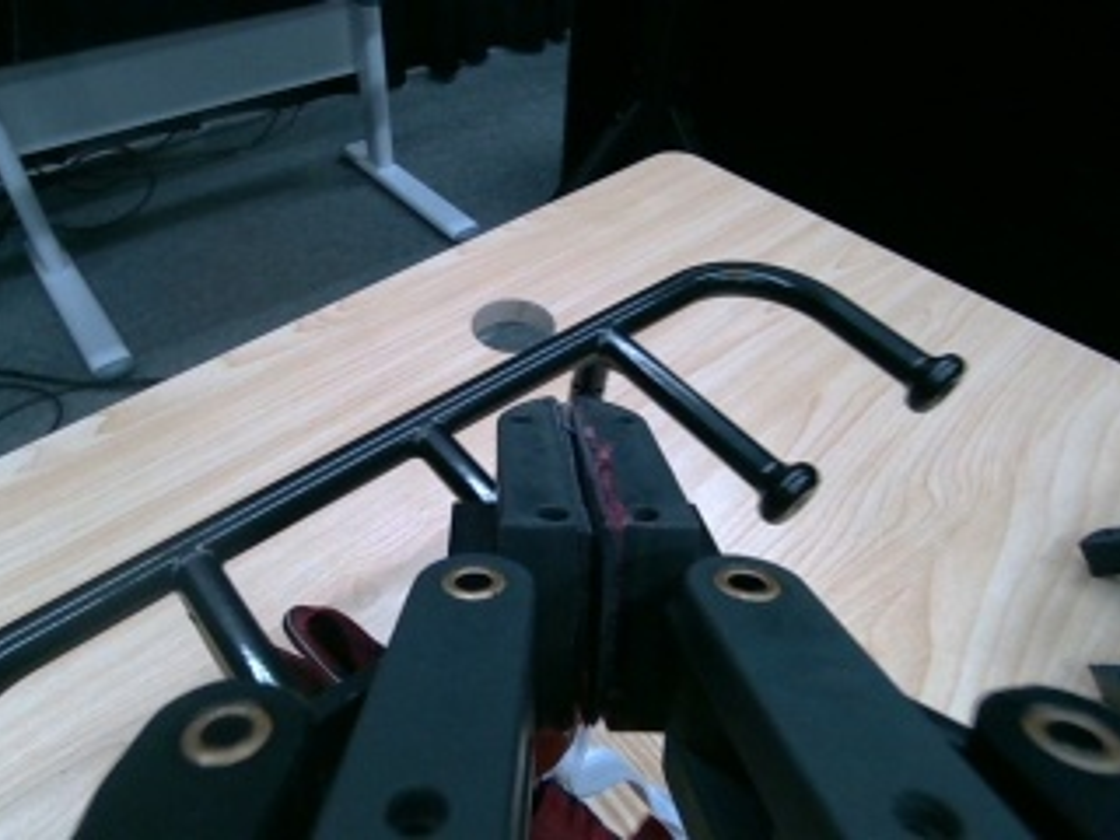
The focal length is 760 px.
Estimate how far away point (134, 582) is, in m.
0.113
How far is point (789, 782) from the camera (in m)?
0.052
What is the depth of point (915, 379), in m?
0.151
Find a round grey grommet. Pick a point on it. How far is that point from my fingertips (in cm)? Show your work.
Where the fingertips would meet: at (555, 471), depth ≈ 11.4 cm
Round grey grommet: at (512, 323), depth ≈ 44.8 cm
Forward = object depth − fingertip depth = 44.8 − 11.4 = 33.4 cm
Right of the fingertips ≈ 0.3 cm
Down from the fingertips ≈ -6.5 cm
Straight-line distance = √(forward² + right² + down²) = √(33.4² + 0.3² + (-6.5)²) = 34.0 cm
